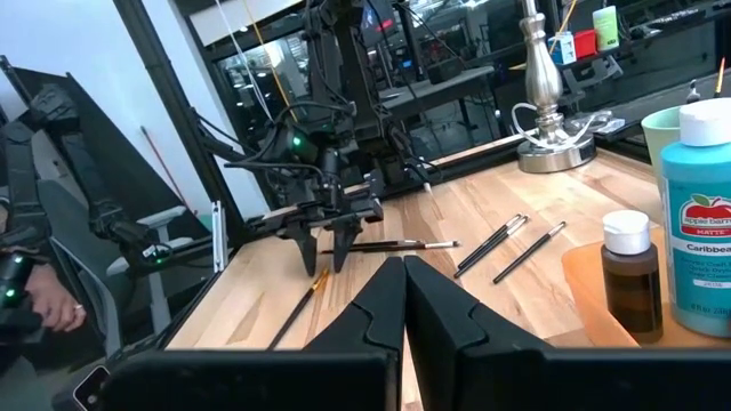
lateral and vertical end effector move to the tall teal bottle at <697, 159> (inches) = 7.3 to the right; 0.2 up
lateral gap from the fingertips to the small brown bottle at <631, 267> (inches) = 6.5 to the right
sensor-to-small brown bottle at <631, 267> distance (inches) = 9.8
